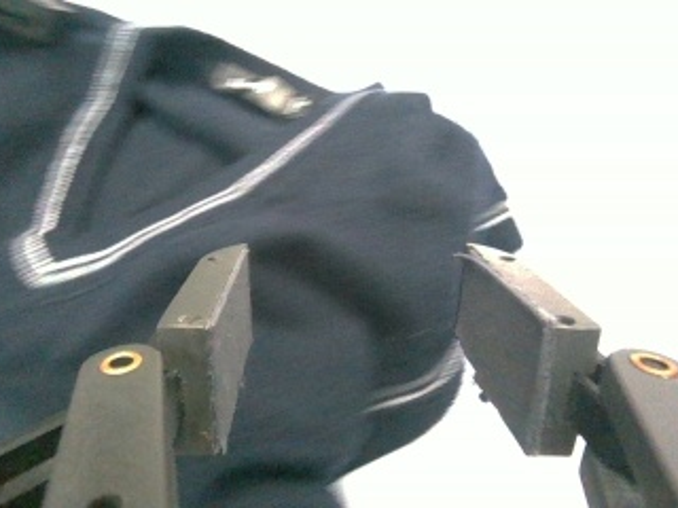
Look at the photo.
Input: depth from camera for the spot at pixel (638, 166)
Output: 9.3 inches
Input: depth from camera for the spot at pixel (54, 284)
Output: 7.7 inches
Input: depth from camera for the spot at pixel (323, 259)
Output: 7.5 inches
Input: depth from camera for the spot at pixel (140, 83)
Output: 10.2 inches
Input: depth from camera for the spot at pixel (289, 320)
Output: 7.2 inches
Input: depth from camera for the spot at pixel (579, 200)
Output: 8.8 inches
